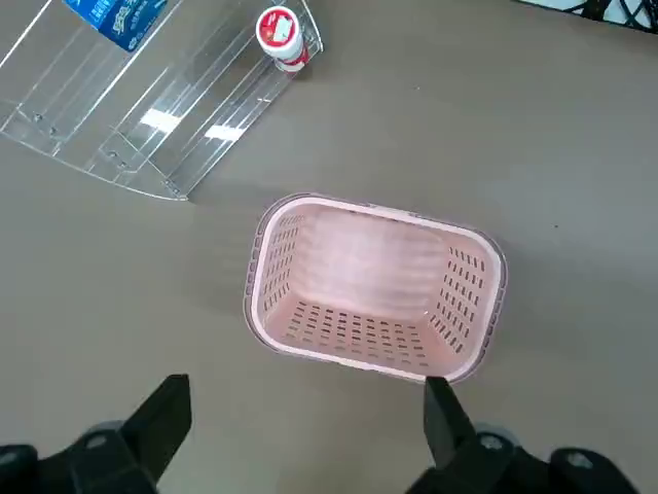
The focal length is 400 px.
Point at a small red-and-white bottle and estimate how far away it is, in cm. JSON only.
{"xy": [277, 36], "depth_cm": 48.4}
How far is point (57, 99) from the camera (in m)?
0.620
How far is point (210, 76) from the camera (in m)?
0.606
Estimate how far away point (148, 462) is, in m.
0.110
